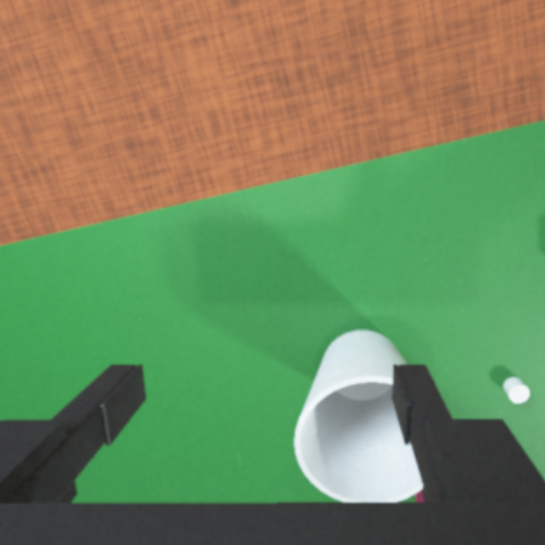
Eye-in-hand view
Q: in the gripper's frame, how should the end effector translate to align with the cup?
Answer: Correction is 4.3 centimetres to the right and 9.4 centimetres down.
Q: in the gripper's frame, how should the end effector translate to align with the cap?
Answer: Correction is 16.1 centimetres to the right and 7.6 centimetres down.
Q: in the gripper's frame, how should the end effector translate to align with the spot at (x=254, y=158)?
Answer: Correction is 2.5 centimetres to the left and 8.8 centimetres up.
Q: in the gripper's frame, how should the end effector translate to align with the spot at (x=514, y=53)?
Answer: Correction is 13.7 centimetres to the right and 14.9 centimetres up.
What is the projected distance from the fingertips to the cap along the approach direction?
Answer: 12.2 centimetres more.
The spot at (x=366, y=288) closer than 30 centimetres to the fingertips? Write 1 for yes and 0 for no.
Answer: 1
